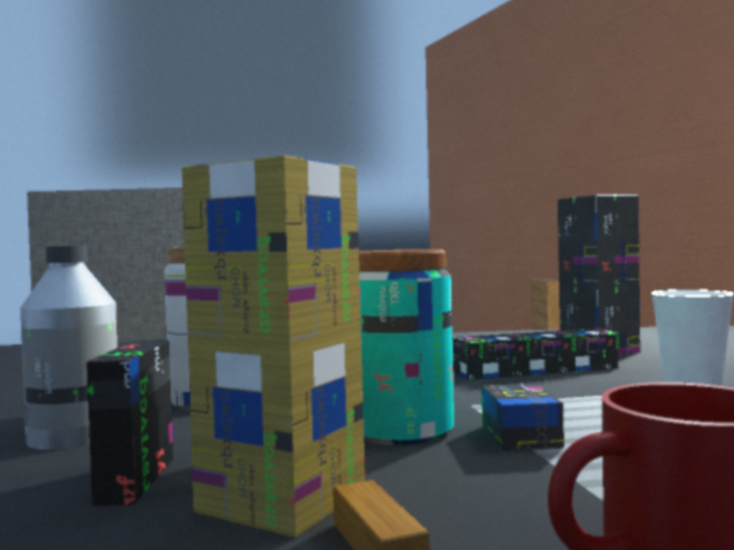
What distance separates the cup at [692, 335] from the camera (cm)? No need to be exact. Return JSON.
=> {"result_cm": 60}
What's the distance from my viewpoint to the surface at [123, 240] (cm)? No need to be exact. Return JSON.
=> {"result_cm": 182}
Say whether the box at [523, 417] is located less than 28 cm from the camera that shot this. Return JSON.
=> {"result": false}
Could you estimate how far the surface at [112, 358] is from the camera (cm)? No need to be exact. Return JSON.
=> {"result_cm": 39}
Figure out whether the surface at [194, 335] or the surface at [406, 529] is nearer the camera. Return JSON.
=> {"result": "surface at [406, 529]"}
